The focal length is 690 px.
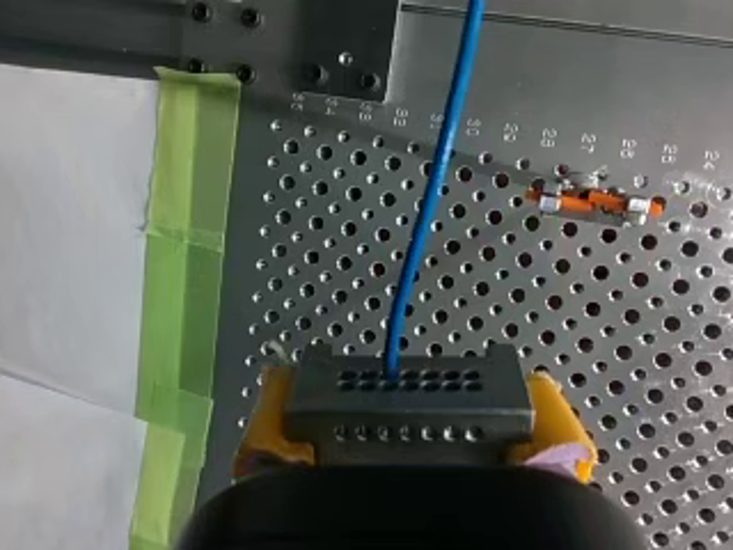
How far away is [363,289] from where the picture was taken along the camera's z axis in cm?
39.6

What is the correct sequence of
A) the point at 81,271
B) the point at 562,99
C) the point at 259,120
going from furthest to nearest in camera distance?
the point at 81,271 → the point at 259,120 → the point at 562,99

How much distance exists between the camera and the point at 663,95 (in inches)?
13.42

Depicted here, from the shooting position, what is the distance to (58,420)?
46.7cm

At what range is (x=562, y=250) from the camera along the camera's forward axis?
0.36 meters

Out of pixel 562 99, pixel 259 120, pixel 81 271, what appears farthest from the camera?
pixel 81 271

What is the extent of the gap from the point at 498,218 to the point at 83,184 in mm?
253

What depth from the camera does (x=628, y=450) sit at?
0.37 meters

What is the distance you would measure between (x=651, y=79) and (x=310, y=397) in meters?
0.30

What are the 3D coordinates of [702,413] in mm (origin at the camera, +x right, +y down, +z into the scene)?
(178, 74, 358)

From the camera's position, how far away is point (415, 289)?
15.30 inches

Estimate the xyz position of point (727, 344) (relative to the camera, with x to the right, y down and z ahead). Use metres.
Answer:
(0.187, 0.036, 0.349)

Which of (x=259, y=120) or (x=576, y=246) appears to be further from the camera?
(x=259, y=120)

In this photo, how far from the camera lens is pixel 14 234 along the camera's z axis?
455 mm

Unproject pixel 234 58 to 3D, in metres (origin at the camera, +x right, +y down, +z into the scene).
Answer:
(-0.074, -0.121, 0.395)

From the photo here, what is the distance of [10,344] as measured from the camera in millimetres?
469

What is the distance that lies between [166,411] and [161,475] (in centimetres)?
4.4

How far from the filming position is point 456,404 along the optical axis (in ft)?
0.37

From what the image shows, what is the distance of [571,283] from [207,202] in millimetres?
214

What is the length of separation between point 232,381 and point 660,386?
248mm

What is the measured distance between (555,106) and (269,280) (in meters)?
0.19

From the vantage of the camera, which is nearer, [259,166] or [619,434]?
[619,434]

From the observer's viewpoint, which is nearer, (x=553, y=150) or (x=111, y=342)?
(x=553, y=150)
